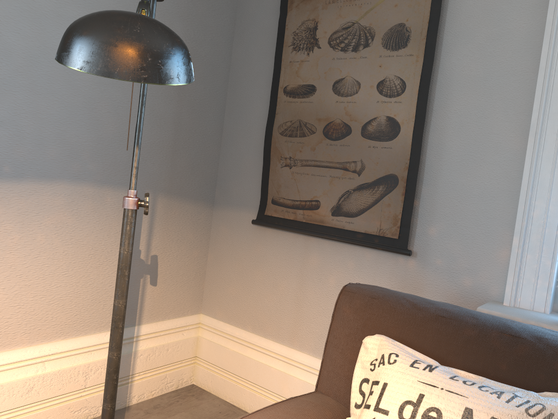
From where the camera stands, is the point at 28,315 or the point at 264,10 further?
the point at 264,10

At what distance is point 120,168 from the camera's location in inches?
80.2

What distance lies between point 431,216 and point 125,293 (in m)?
1.15

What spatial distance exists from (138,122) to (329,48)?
3.78 feet

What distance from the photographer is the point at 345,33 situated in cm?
201

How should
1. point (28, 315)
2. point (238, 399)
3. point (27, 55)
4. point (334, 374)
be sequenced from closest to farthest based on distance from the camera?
point (334, 374) < point (27, 55) < point (28, 315) < point (238, 399)

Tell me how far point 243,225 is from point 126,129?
71 centimetres

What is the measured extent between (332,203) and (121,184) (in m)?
0.90

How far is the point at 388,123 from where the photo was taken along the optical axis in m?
1.89

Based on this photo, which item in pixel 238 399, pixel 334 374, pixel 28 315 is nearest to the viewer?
pixel 334 374

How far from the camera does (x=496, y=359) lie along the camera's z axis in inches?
42.9

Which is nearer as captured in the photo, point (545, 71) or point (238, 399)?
point (545, 71)

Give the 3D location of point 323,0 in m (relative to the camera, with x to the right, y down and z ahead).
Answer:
(0.19, -0.88, 2.08)

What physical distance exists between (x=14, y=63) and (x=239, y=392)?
66.1 inches

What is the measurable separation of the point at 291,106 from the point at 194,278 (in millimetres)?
995

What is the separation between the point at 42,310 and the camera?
185cm

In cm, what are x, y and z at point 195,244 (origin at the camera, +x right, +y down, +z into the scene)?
(-42, 19, 244)

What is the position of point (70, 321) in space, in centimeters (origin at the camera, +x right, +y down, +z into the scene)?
(-84, 46, 195)

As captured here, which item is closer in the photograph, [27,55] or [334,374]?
[334,374]

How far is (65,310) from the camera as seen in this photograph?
1926mm

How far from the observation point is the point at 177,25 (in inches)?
85.7

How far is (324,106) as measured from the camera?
207 centimetres

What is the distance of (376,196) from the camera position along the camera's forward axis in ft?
6.26
